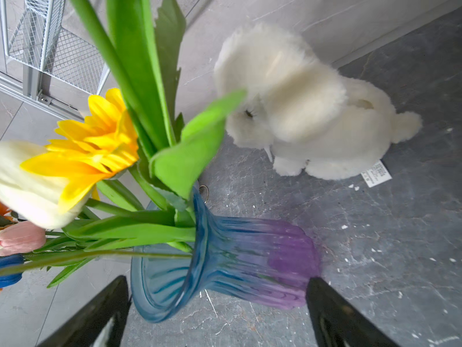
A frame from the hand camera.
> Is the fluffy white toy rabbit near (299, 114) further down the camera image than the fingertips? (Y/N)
N.
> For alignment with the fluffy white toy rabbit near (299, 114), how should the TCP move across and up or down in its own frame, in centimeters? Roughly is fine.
The gripper should go 6 cm to the right and 6 cm up.
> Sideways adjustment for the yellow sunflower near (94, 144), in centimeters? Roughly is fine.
Estimate: 6 cm to the left.
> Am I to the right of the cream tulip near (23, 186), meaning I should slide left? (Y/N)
Y.
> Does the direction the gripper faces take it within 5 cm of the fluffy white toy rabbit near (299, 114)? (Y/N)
N.
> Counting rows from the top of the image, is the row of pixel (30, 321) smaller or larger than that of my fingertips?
The row number is larger for pixel (30, 321).
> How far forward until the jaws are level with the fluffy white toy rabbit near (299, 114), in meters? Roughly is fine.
Approximately 0.10 m.
